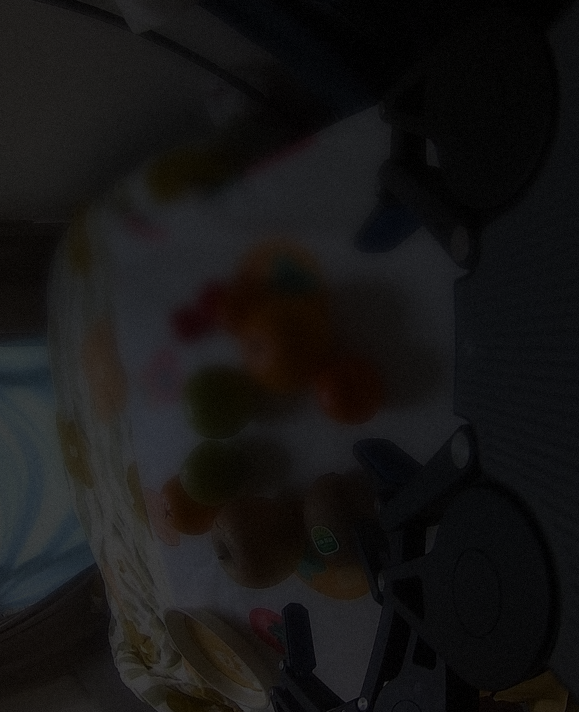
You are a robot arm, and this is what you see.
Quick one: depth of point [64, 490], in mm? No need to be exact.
1316 millimetres or so.
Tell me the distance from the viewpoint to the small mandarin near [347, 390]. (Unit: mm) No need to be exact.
It's about 182 millimetres away.
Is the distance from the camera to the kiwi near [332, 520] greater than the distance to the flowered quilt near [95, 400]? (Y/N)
N
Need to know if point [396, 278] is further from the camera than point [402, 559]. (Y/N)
Y
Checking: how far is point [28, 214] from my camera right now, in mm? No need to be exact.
Estimated at 986 millimetres.
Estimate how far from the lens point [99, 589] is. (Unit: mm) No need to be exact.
Somewhere near 1267 millimetres.
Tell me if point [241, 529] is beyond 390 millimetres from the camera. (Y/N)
N
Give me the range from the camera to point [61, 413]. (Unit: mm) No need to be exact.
Its depth is about 1030 millimetres.
